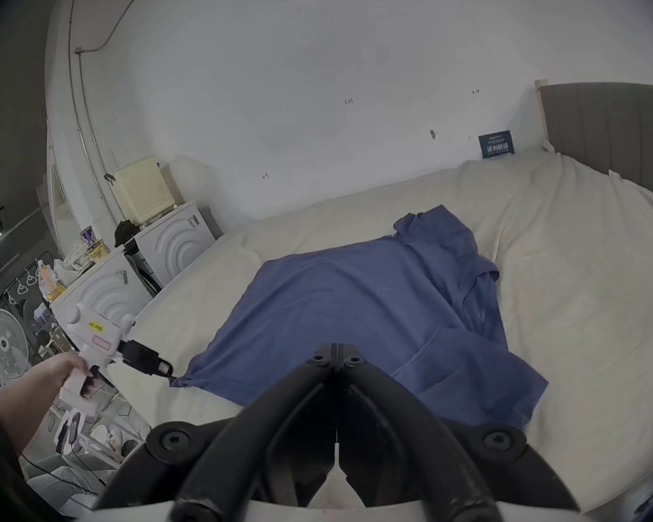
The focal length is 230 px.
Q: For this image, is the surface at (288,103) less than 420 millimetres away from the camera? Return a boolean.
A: False
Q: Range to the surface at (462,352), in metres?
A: The distance between the lens and the surface at (462,352) is 0.264 metres.
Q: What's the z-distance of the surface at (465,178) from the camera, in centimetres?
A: The distance from the camera to the surface at (465,178) is 74.3 centimetres.
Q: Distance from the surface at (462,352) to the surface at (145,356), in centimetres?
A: The surface at (145,356) and the surface at (462,352) are 54.1 centimetres apart.
